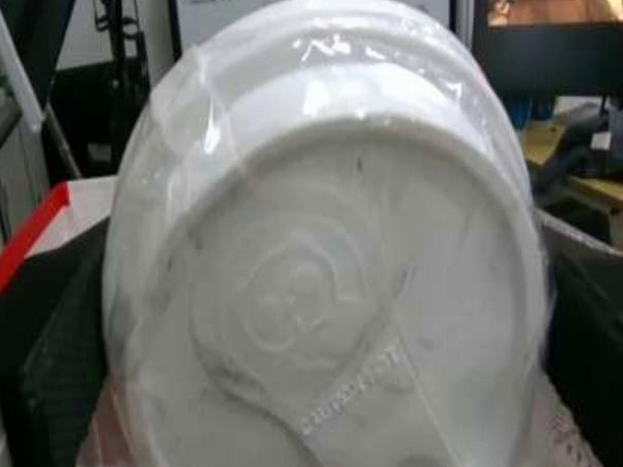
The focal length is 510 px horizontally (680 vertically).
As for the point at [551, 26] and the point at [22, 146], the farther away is the point at [22, 146].
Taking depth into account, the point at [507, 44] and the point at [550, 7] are 0.11 m apart.
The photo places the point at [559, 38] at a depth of 1.20 m.
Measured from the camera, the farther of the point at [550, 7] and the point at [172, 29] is the point at [172, 29].
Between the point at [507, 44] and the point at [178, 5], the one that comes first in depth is the point at [507, 44].
